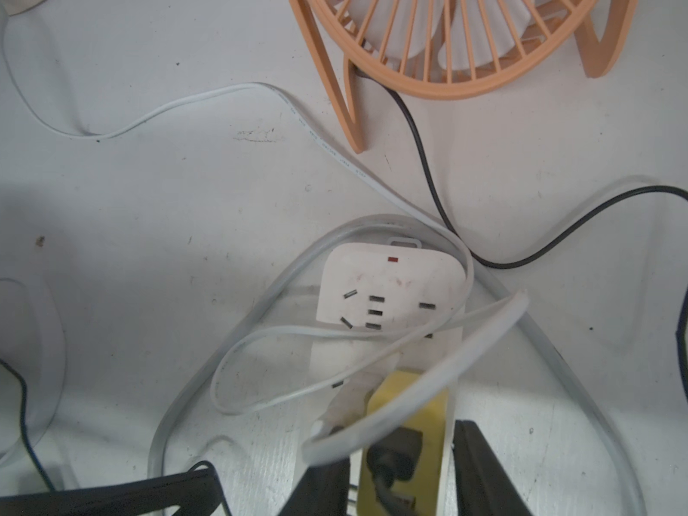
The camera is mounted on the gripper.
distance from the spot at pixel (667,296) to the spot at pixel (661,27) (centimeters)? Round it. Straight-line distance, the spot at pixel (667,296) to the spot at pixel (661,27): 13 cm.
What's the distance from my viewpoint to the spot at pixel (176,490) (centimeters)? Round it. Seen from the camera, the spot at pixel (176,490) lies at a depth of 12 cm.
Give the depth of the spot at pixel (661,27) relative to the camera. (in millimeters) The spot at pixel (661,27) appears at a camera distance of 144 mm.
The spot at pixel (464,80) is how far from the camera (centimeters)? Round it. The camera is separated from the spot at pixel (464,80) by 11 cm.
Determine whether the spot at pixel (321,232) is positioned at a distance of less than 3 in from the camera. No.
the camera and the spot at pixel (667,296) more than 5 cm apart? Yes.
